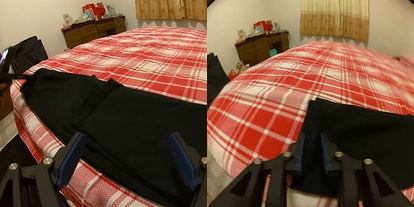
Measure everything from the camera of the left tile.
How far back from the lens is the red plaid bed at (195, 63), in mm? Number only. 303
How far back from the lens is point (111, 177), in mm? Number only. 149
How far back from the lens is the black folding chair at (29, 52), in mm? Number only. 1674
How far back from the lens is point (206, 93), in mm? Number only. 193
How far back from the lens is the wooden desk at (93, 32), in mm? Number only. 1921
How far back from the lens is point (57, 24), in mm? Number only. 1941
